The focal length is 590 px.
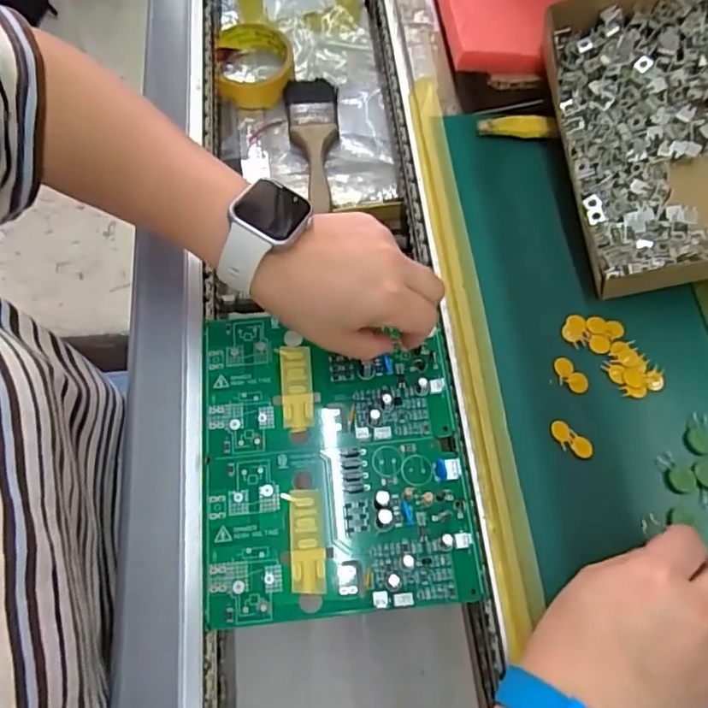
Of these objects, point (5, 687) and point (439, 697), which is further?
point (439, 697)

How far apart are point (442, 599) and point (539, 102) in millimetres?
378

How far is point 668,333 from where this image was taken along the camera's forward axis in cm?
40.2

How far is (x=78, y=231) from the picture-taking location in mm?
690

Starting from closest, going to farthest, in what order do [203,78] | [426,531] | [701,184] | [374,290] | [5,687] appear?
[5,687] → [374,290] → [426,531] → [701,184] → [203,78]

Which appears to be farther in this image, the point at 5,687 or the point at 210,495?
the point at 210,495

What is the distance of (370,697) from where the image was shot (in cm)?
41.2

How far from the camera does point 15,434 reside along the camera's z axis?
0.261 metres

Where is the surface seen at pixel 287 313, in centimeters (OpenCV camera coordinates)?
(-3.7, -2.3, 32.7)

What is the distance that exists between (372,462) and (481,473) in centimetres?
6.7

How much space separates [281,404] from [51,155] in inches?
7.85

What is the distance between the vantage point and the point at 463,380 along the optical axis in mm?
384

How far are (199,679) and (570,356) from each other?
0.297 m

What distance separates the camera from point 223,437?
37.5cm

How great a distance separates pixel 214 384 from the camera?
15.29 inches

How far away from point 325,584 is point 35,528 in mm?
158

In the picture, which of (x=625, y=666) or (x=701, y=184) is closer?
(x=625, y=666)

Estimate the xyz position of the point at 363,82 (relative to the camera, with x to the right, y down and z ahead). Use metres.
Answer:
(0.010, -0.274, 0.595)

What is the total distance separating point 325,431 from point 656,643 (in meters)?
0.206

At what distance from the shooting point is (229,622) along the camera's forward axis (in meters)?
0.331

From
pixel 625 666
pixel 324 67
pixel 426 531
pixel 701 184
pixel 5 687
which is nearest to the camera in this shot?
pixel 5 687

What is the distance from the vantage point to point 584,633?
26.8cm

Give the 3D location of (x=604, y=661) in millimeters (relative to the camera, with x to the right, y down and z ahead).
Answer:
(110, 135, 258)
